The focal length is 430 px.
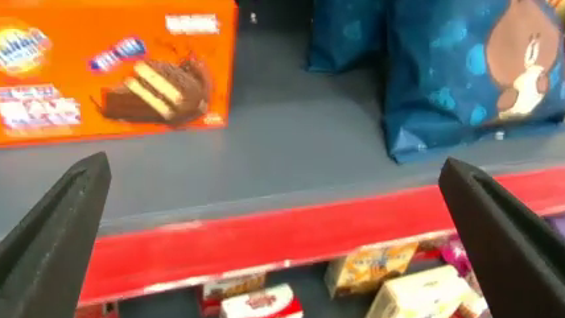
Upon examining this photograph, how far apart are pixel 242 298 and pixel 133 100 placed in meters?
0.321

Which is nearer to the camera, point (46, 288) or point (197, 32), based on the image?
point (46, 288)

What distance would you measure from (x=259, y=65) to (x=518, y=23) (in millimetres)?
227

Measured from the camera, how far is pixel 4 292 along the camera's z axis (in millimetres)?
73

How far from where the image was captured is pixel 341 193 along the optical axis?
0.311m

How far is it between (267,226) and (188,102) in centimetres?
11.4

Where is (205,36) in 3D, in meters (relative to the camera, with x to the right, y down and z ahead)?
(-0.054, -0.085, 0.302)

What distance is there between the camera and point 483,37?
1.092ft

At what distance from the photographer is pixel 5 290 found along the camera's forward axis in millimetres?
73

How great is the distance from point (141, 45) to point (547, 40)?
303 mm

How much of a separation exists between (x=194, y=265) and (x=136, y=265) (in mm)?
37

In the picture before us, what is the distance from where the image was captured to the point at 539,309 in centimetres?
8.4

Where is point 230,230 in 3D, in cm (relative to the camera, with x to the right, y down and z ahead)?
(-3.4, 4.7, 27.8)

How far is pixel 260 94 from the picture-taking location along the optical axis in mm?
402

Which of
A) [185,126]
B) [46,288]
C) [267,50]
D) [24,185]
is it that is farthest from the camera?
[267,50]

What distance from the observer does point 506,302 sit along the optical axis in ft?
0.312

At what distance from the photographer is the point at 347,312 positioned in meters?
0.703

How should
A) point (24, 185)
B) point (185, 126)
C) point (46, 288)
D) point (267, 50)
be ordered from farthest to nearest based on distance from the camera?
1. point (267, 50)
2. point (185, 126)
3. point (24, 185)
4. point (46, 288)

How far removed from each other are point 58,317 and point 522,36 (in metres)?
0.361

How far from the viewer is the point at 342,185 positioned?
1.030 ft

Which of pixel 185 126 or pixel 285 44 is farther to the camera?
pixel 285 44

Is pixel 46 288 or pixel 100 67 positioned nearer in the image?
pixel 46 288

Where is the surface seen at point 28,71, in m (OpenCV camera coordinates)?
(-0.167, -0.058, 0.274)
